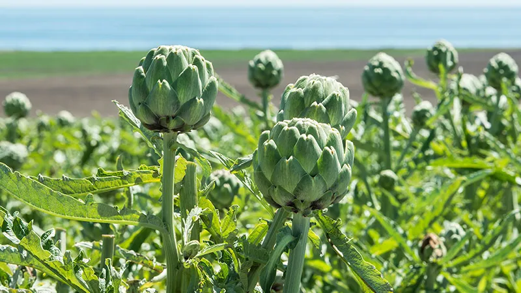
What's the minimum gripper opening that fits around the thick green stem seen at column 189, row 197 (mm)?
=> 20 mm
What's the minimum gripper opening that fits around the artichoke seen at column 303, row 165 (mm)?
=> 99 mm
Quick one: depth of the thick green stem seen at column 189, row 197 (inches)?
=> 46.4 in
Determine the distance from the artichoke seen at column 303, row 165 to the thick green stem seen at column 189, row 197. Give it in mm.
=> 174 mm
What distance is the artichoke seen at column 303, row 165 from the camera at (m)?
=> 1.061 m
